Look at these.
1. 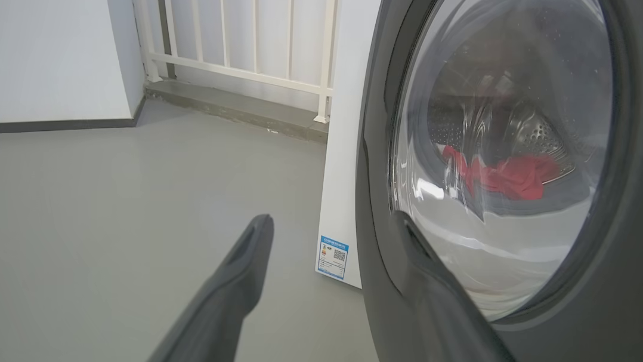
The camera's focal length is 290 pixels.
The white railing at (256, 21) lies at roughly 1150 millimetres from the camera.
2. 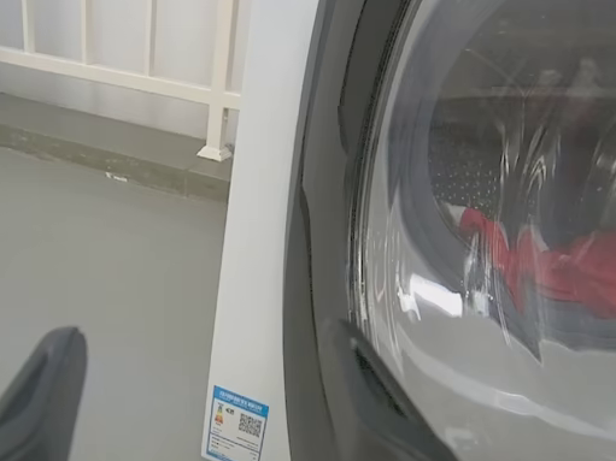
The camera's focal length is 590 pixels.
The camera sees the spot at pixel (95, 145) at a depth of 1266 millimetres.
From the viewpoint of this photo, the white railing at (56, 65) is 1263 millimetres away.
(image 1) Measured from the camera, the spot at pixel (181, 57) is 1385 millimetres away.
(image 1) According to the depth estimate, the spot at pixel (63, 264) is 644 millimetres from the camera.
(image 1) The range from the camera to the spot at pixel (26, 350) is 486 millimetres.
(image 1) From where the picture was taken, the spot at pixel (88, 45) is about 1132 millimetres away.
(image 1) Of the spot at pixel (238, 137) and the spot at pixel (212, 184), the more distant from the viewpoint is the spot at pixel (238, 137).
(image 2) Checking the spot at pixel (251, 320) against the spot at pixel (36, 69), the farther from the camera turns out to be the spot at pixel (36, 69).
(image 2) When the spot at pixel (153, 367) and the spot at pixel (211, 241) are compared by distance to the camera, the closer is the spot at pixel (153, 367).
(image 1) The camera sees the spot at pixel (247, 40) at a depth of 1221 millimetres.
